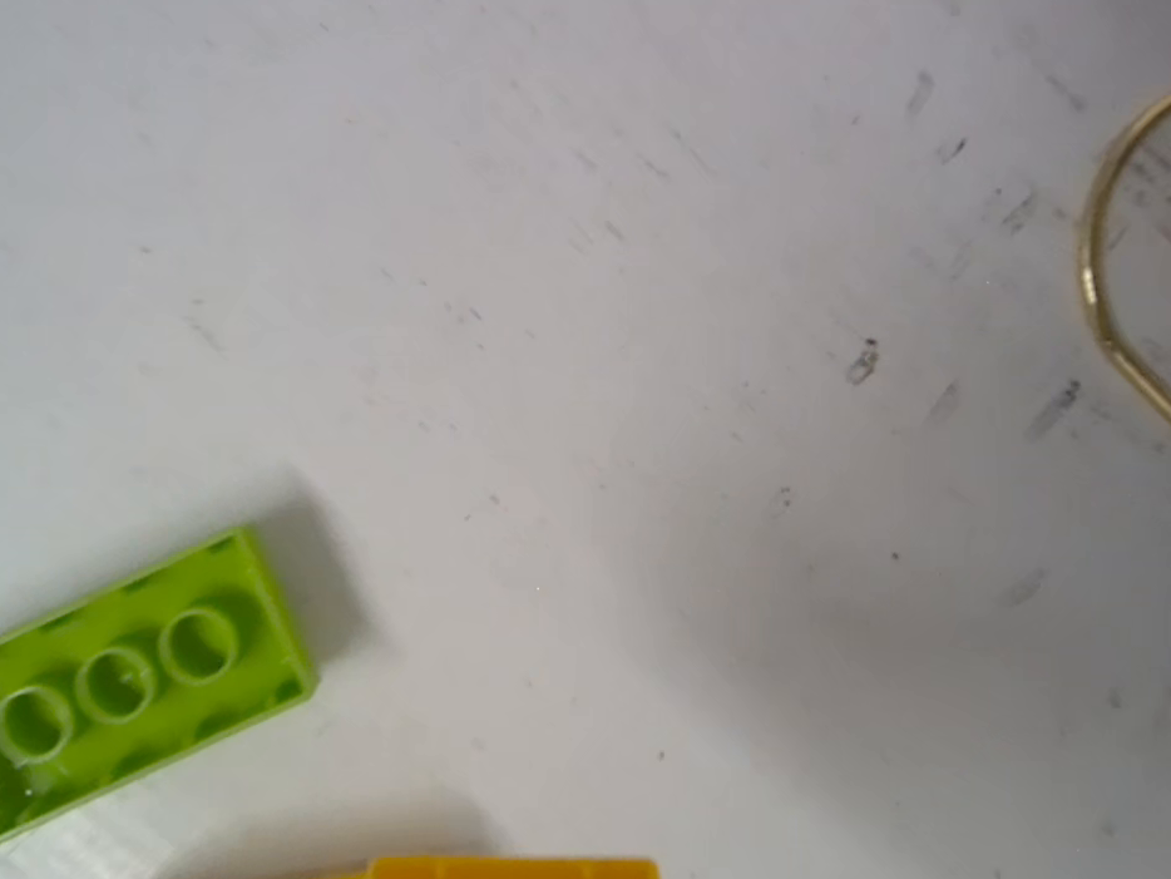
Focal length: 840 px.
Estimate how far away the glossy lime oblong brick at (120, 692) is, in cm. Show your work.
Real size ~ 3.1 cm
Edges: (80, 604), (155, 766)
Size in the image = sqrt((155 - 80)**2 + (766 - 604)**2) = 179 px
Depth = focal length * real size / size in the image = 840 * 3.1 / 179 = 14.5 cm
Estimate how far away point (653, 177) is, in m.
0.158
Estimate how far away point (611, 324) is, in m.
0.160
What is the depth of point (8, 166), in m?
0.152
